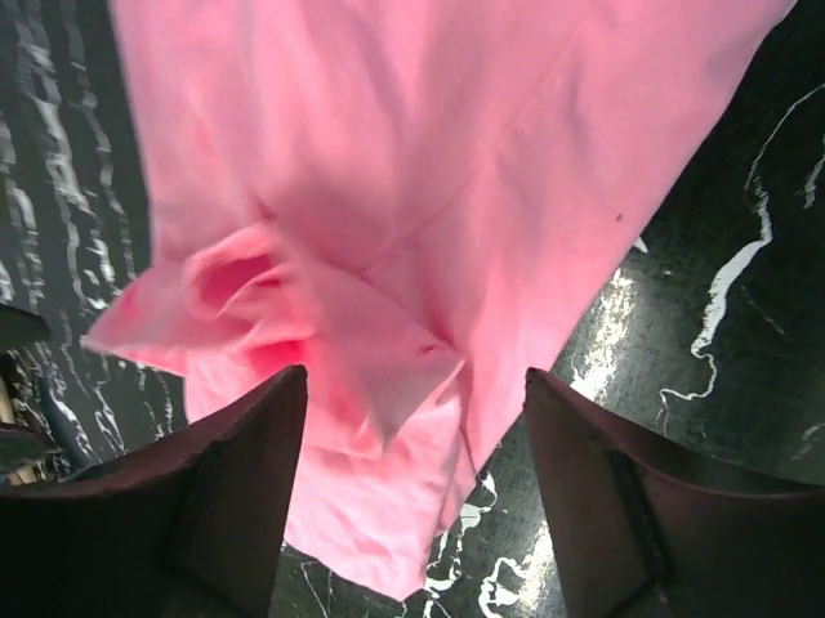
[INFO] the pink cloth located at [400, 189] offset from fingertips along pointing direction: 0.088 meters
